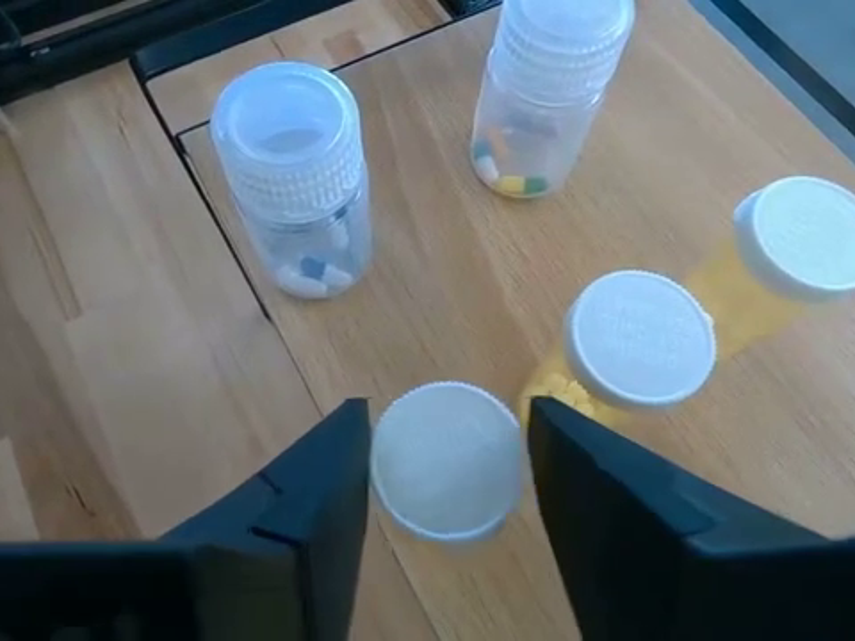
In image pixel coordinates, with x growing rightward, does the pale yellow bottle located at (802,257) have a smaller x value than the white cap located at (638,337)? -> no
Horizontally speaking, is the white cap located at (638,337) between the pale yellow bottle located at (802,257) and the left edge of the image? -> yes
